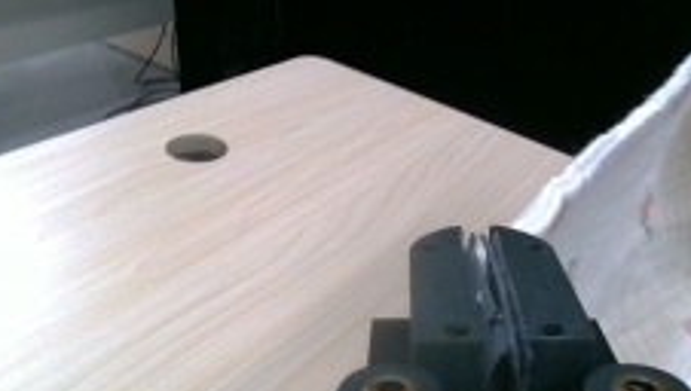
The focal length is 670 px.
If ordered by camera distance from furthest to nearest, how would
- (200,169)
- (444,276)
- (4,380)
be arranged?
1. (200,169)
2. (4,380)
3. (444,276)

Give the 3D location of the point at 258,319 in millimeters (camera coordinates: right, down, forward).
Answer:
(-51, 75, 402)

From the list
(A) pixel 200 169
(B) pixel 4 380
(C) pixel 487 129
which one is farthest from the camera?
(C) pixel 487 129

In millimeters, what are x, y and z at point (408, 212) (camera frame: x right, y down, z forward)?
(50, 14, 518)

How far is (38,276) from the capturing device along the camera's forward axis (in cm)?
41.8

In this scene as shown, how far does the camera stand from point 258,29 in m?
1.399

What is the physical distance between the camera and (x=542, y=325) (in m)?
0.078

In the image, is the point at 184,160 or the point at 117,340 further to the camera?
the point at 184,160

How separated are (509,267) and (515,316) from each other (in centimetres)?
1.2

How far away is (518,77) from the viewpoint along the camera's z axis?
110.5 cm

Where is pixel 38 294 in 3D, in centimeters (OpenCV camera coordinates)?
(-17.8, 5.9, 40.4)

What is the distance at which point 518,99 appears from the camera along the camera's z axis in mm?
1119

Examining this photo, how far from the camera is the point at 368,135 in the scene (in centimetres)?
62.0

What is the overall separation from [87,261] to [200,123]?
0.660 feet

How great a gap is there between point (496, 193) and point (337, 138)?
15.3 centimetres

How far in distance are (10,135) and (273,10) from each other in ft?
2.422

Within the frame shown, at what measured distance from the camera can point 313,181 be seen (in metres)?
0.542

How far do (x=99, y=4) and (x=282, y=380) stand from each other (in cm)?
153.5

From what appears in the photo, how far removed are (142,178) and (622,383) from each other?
0.488m

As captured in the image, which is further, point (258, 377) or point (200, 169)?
point (200, 169)

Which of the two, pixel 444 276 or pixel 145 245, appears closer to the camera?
pixel 444 276

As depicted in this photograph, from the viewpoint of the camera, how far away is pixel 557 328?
7.7 cm

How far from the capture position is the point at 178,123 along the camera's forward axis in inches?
23.52
